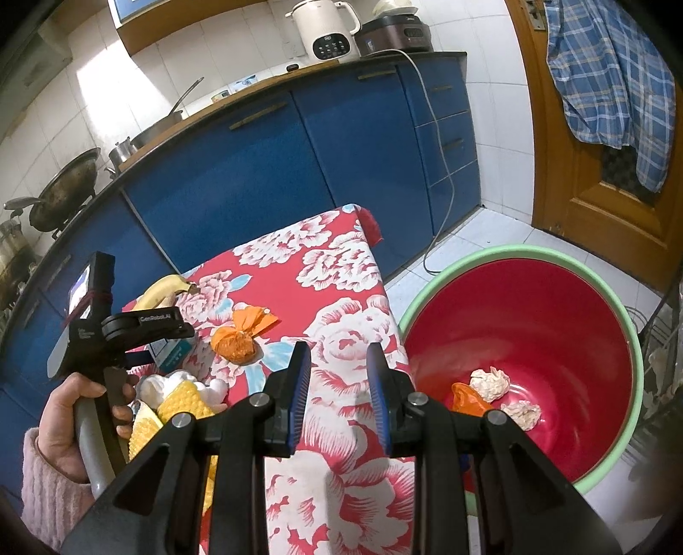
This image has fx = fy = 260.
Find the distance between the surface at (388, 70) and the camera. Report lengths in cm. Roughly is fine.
60 centimeters
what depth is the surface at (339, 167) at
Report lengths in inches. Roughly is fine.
27 inches
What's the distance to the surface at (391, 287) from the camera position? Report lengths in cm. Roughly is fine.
101 centimeters
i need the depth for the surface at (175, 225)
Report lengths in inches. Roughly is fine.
21 inches
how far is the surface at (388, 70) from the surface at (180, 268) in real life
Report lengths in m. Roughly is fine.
0.83 meters
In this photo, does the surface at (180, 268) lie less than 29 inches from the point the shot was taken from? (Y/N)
Y
